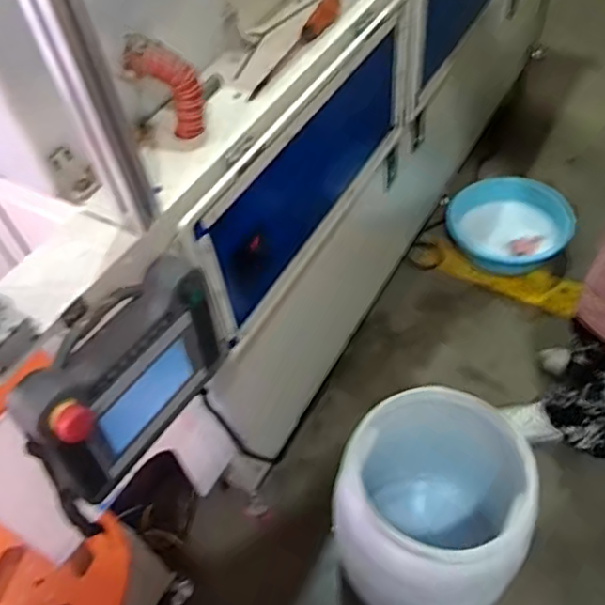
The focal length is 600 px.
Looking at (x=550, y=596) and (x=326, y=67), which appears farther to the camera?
(x=550, y=596)

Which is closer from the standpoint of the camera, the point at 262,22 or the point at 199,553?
the point at 262,22

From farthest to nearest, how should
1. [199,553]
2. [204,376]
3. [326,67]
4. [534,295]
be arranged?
[534,295]
[199,553]
[326,67]
[204,376]

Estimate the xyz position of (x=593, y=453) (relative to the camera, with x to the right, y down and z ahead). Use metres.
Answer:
(0.678, 0.352, 1.411)

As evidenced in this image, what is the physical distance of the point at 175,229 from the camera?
31.41 inches

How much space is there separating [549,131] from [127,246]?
193.1 centimetres

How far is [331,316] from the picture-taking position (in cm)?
160.3

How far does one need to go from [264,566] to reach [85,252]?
0.94 m

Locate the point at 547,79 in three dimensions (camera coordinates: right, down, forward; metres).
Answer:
(0.897, -0.818, 2.218)

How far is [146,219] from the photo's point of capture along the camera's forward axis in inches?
30.35

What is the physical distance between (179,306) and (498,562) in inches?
27.93

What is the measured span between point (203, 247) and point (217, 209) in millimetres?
62

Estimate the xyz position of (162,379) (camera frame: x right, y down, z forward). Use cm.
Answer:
(-18.8, 10.3, 81.0)

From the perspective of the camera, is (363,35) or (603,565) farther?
(603,565)

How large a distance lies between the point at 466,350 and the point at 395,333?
0.21 meters

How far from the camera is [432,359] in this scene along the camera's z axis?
1.61 metres

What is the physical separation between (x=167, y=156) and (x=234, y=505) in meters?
0.94

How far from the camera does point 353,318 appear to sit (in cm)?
162.5

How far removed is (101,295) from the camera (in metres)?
0.72

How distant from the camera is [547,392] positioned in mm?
1448

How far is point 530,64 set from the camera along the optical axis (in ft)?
7.41

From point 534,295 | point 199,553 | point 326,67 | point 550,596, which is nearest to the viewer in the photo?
point 326,67

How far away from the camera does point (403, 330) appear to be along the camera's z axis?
175.3 cm
